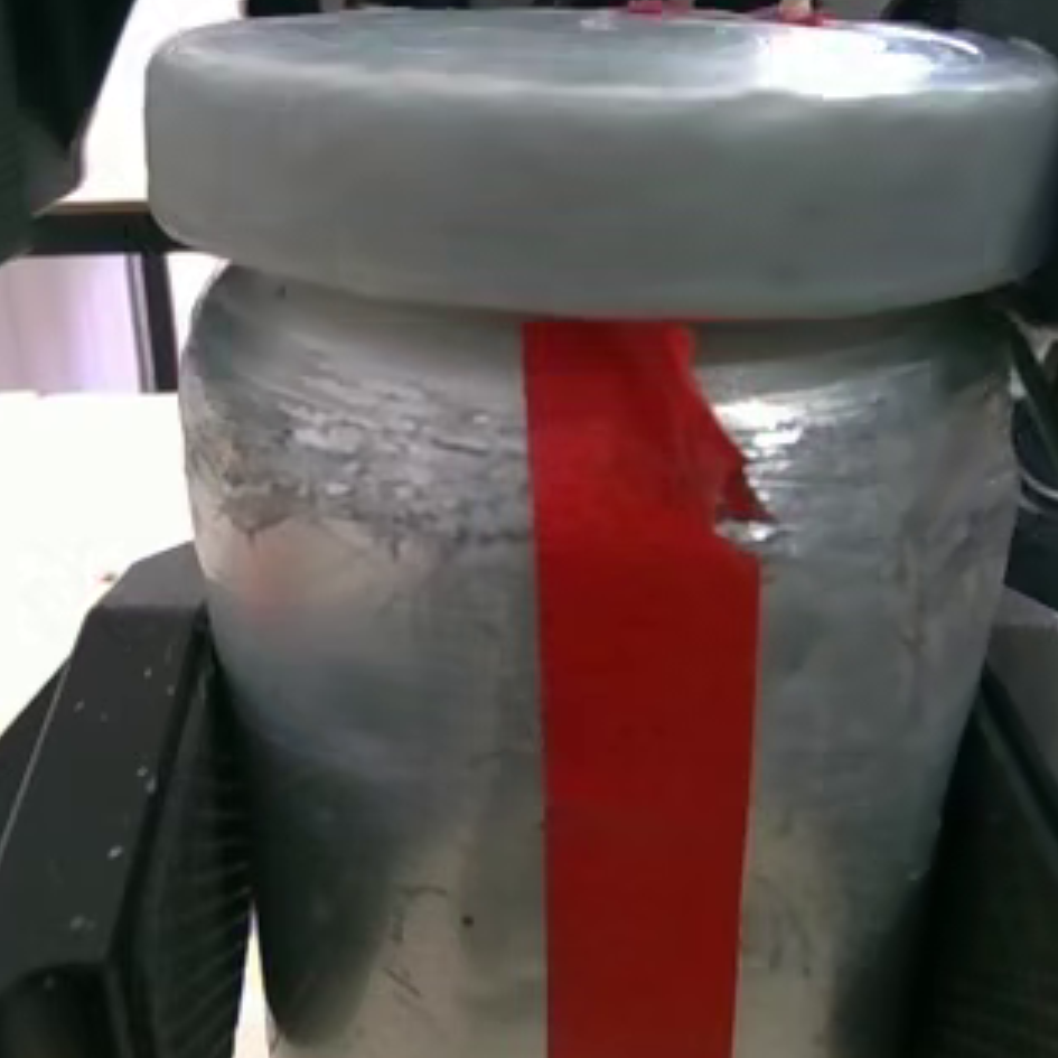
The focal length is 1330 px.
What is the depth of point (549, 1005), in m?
0.069
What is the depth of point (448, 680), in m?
0.063
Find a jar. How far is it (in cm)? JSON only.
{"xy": [582, 955], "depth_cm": 6.7}
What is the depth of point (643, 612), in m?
0.060
